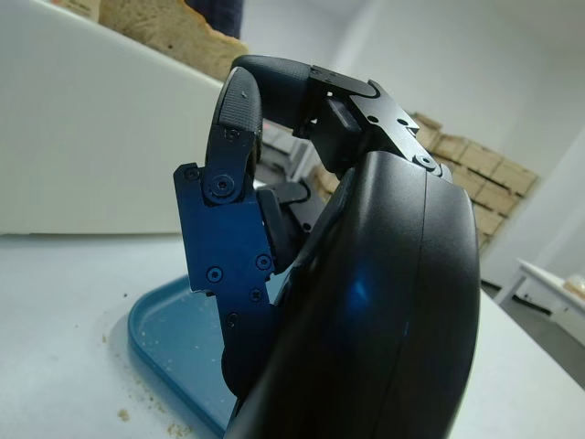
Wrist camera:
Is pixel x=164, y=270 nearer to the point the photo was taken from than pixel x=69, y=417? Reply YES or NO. NO.
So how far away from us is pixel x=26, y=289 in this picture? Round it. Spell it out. Seventeen centimetres.
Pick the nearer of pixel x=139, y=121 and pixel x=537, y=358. Pixel x=139, y=121.
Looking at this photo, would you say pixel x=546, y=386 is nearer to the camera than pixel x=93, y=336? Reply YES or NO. NO.
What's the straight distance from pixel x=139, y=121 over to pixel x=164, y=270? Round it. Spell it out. Twelve centimetres.
